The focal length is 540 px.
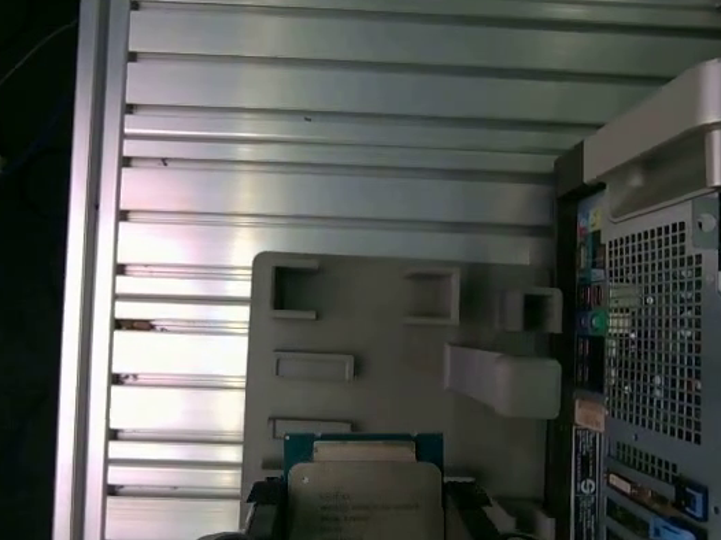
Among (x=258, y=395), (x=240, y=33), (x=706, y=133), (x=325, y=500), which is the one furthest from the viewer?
(x=240, y=33)

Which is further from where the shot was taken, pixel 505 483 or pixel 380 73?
pixel 380 73

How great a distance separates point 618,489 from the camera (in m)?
0.349

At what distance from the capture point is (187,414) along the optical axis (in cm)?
38.1

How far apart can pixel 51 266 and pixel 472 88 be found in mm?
1084

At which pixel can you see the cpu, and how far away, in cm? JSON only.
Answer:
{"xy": [365, 528], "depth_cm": 14.1}

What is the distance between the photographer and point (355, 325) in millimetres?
389

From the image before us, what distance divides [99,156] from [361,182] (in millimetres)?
195

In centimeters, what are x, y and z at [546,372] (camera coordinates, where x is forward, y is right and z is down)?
(25.5, 8.7, 4.8)

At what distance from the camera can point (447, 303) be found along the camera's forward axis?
36.6 cm

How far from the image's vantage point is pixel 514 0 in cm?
42.8

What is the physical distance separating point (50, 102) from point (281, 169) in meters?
1.081

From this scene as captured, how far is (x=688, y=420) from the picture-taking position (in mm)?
272

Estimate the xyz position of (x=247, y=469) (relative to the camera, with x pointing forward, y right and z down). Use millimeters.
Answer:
(373, -80, 141)

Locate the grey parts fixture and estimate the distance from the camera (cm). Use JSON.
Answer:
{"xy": [387, 344], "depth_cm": 38.9}

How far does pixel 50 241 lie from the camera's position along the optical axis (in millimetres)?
1173

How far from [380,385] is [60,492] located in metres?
0.240

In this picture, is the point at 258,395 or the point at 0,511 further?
the point at 0,511

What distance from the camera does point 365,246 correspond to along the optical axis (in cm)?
40.1
